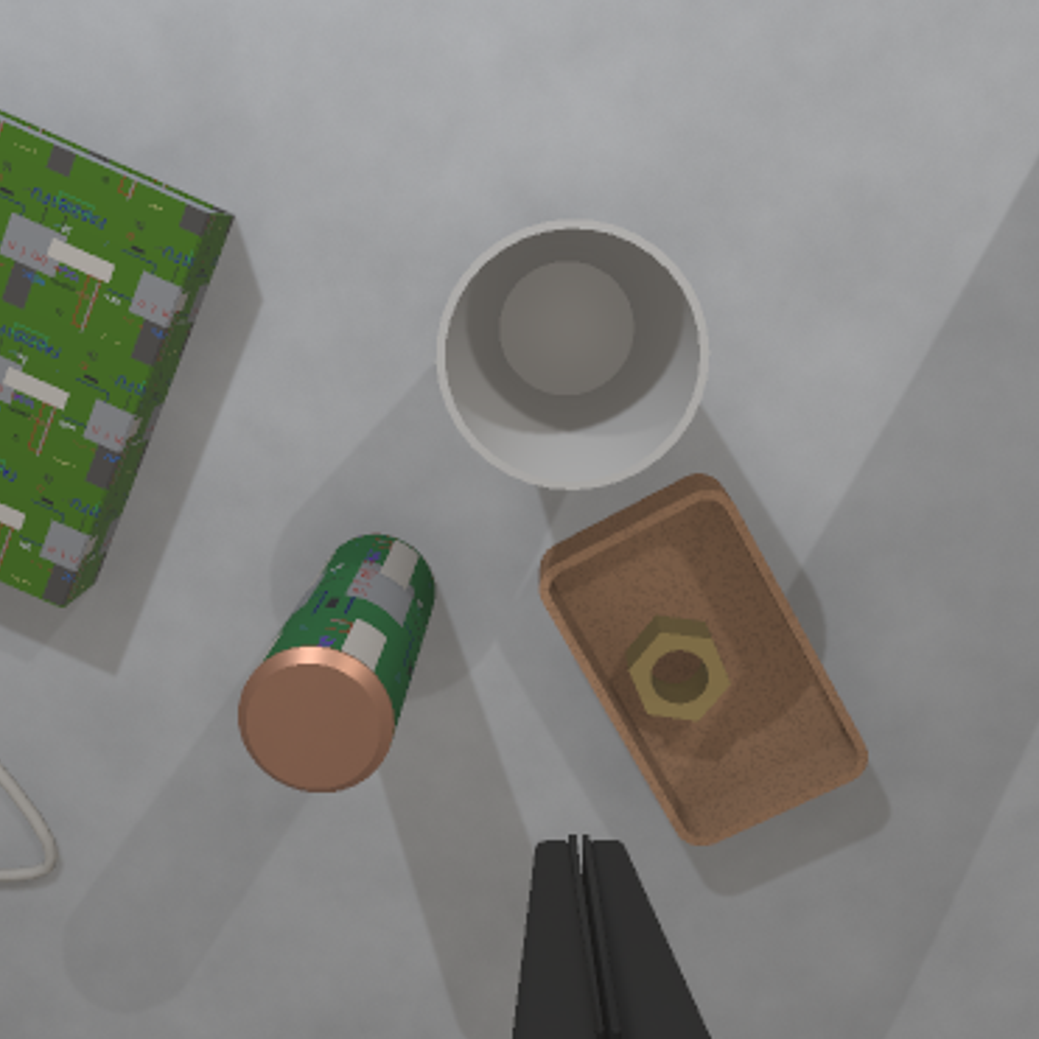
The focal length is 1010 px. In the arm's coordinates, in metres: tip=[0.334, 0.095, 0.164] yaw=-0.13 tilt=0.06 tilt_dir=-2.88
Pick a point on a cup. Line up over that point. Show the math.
Cup: pixel (572, 354)
Going straight down, the gripper lands at: (560, 461)
Offset right in the image ≈ 0.005 m
Offset up in the image ≈ 0.029 m
Image right, in the arm's axes = (cos(yaw), sin(yaw)) = (cos(-0.13), sin(-0.13)) = (0.992, -0.130)
Image up, in the arm's axes = (-sin(yaw), cos(yaw)) = (0.130, 0.992)
Move = offset right × image right + offset up × image up = 0.005 × (0.992, -0.130) + 0.029 × (0.130, 0.992) = (0.009, 0.028) m
Target = tip + move = (0.334, 0.095) + (0.009, 0.028) = (0.343, 0.123) m
Distance to move = √(0.009² + 0.028²) = 0.029 m
Lined up before the move (within 0.02 m)? 0.029 ≥ 0.02, so no
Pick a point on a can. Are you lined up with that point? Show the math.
Can: pixel (340, 667)
Going straight down, the gripper lands at: (560, 461)
Offset right in the image ≈ -0.073 m
Offset up in the image ≈ -0.058 m
Image right, in the arm's axes = (cos(yaw), sin(yaw)) = (cos(-0.13), sin(-0.13)) = (0.992, -0.130)
Image up, in the arm's axes = (-sin(yaw), cos(yaw)) = (0.130, 0.992)
Move = offset right × image right + offset up × image up = -0.073 × (0.992, -0.130) + (-0.058) × (0.130, 0.992) = (-0.080, -0.048) m
Target = tip + move = (0.334, 0.095) + (-0.080, -0.048) = (0.254, 0.047) m
Distance to move = √((-0.080)² + (-0.048)²) = 0.093 m
Lined up (within 0.02 m)? 0.093 ≥ 0.02, so no
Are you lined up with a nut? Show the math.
Nut: pixel (690, 690)
Going straight down, the gripper lands at: (560, 461)
Offset right in the image ≈ 0.058 m
Offset up in the image ≈ -0.120 m
Image right, in the arm's axes = (cos(yaw), sin(yaw)) = (cos(-0.13), sin(-0.13)) = (0.992, -0.130)
Image up, in the arm's axes = (-sin(yaw), cos(yaw)) = (0.130, 0.992)
Move = offset right × image right + offset up × image up = 0.058 × (0.992, -0.130) + (-0.120) × (0.130, 0.992) = (0.042, -0.127) m
Target = tip + move = (0.334, 0.095) + (0.042, -0.127) = (0.376, -0.032) m
Distance to move = √(0.042² + (-0.127)²) = 0.134 m
Lined up (within 0.02 m)? 0.134 ≥ 0.02, so no
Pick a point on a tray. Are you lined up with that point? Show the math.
Tray: pixel (768, 693)
Going straight down, the gripper lands at: (560, 461)
Offset right in the image ≈ 0.095 m
Offset up in the image ≈ -0.127 m
Image right, in the arm's axes = (cos(yaw), sin(yaw)) = (cos(-0.13), sin(-0.13)) = (0.992, -0.130)
Image up, in the arm's axes = (-sin(yaw), cos(yaw)) = (0.130, 0.992)
Move = offset right × image right + offset up × image up = 0.095 × (0.992, -0.130) + (-0.127) × (0.130, 0.992) = (0.078, -0.138) m
Target = tip + move = (0.334, 0.095) + (0.078, -0.138) = (0.412, -0.043) m
Distance to move = √(0.078² + (-0.138)²) = 0.159 m
Lined up (within 0.02 m)? 0.159 ≥ 0.02, so no
